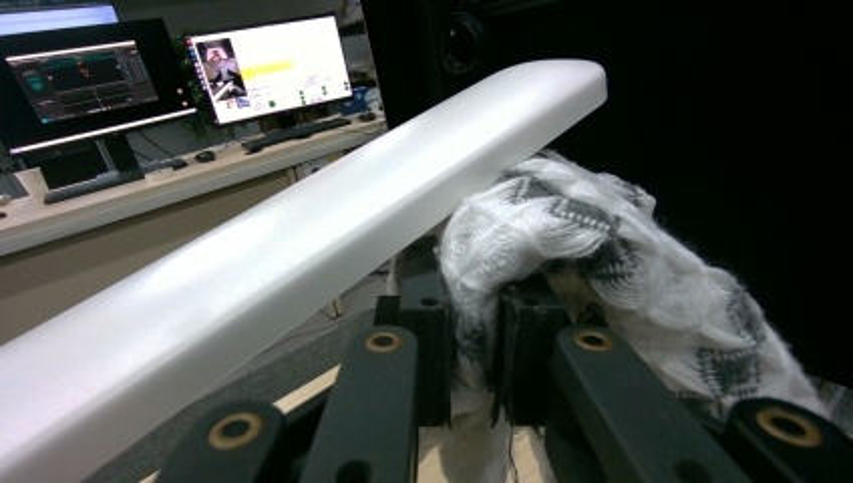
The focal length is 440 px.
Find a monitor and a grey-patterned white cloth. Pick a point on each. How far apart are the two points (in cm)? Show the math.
Monitor: pixel (270, 65), depth ≈ 179.2 cm
Grey-patterned white cloth: pixel (560, 222), depth ≈ 8.2 cm
Gap in the image plane ≈ 98.6 cm
Depth gap = 179.2 - 8.2 = 171.0 cm
Total distance = √(gap in the image plane² + depth gap²) = √(98.6² + 171.0²) = 197.4 cm
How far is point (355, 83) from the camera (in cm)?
207.6
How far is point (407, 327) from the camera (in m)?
0.076
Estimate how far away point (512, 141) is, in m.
0.097
